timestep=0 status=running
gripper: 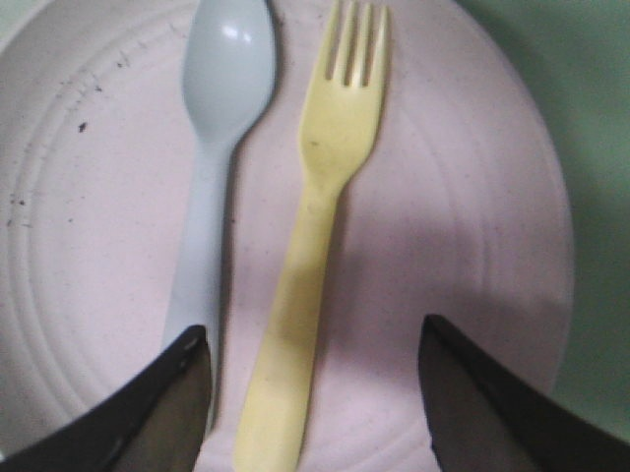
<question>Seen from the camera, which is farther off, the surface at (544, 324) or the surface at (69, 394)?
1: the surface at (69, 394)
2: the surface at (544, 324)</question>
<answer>1: the surface at (69, 394)</answer>
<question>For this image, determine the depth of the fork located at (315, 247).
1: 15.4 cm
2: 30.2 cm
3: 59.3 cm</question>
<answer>1: 15.4 cm</answer>
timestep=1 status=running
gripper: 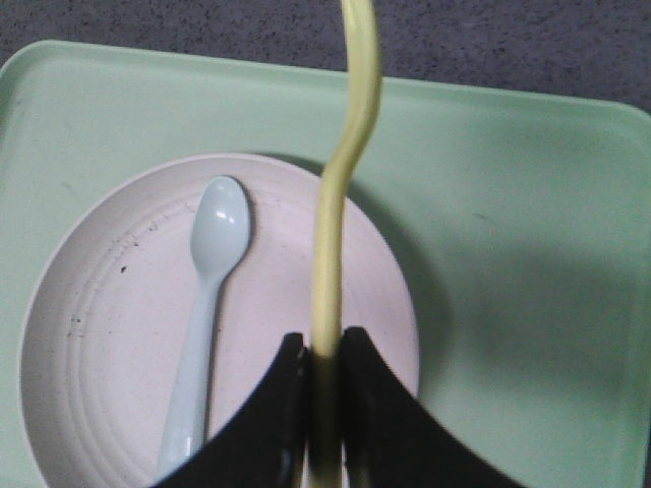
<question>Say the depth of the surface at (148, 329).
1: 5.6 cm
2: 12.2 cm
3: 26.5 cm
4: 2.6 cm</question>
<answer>3: 26.5 cm</answer>
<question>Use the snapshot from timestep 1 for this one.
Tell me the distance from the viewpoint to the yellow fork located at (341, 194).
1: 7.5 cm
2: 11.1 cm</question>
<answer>2: 11.1 cm</answer>
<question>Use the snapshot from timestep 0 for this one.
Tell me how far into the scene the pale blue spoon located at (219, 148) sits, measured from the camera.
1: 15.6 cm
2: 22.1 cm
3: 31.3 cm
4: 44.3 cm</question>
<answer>1: 15.6 cm</answer>
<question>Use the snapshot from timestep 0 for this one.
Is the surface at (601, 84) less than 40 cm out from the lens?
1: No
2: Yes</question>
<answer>2: Yes</answer>
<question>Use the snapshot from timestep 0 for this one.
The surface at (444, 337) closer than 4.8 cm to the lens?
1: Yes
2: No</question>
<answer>2: No</answer>
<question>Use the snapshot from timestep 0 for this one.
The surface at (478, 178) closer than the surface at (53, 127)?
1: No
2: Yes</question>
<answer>2: Yes</answer>
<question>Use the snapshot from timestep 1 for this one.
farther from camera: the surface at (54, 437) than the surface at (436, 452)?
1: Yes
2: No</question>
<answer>1: Yes</answer>
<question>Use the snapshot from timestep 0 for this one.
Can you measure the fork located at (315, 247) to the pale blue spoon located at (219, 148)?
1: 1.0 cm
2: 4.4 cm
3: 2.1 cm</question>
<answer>2: 4.4 cm</answer>
